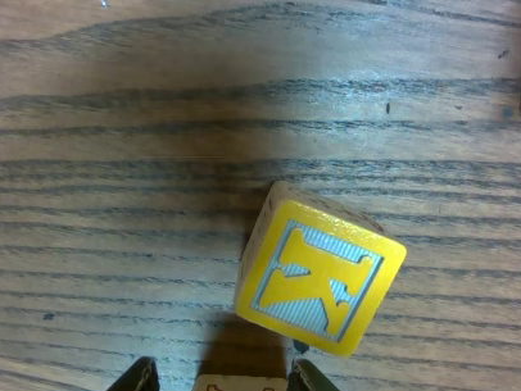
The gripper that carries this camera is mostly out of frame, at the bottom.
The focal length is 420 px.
In this image, the yellow-faced block @ 322,260 sits on the gripper's right.
Counting only the direction the gripper points, the yellow-faced block @ 322,260 is ahead of the jaw tips by 0.8 cm.
